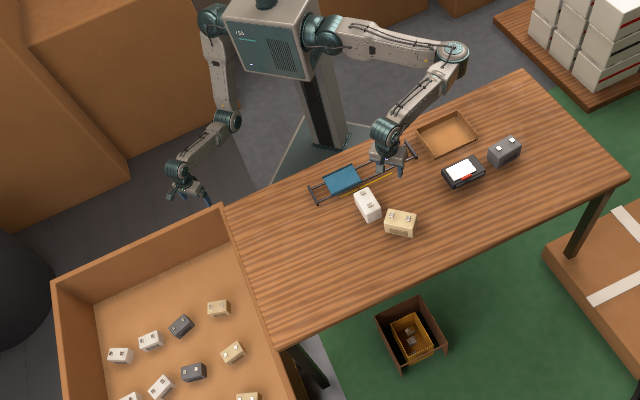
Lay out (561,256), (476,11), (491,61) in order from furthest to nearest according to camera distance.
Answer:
(476,11)
(491,61)
(561,256)

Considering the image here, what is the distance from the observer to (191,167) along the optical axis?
6.224 ft

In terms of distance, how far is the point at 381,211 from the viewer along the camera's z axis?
1.699m

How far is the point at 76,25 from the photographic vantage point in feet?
7.856

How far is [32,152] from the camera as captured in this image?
8.646ft

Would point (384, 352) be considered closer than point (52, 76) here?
Yes

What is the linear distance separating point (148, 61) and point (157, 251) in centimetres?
103.1

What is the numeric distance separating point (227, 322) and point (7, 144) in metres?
1.444

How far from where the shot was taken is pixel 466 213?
1.680 meters

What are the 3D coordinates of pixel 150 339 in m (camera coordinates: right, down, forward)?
(-0.812, 0.668, 2.390)

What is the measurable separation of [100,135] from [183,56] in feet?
2.201

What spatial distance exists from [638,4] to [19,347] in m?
3.469

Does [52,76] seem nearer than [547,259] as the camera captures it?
No

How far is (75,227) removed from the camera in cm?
296.4

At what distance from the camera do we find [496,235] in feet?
5.315

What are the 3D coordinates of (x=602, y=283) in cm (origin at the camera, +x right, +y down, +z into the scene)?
(119.6, 35.3, 211.1)

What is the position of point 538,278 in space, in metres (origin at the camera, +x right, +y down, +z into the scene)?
(1.006, 0.361, 2.296)

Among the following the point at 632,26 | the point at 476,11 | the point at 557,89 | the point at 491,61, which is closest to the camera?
the point at 632,26

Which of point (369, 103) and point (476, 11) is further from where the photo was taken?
point (476, 11)

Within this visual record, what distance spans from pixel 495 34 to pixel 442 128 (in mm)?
1612

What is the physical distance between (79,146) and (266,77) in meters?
1.246

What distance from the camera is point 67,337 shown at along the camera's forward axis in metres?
2.247

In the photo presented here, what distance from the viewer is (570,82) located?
2.764 meters
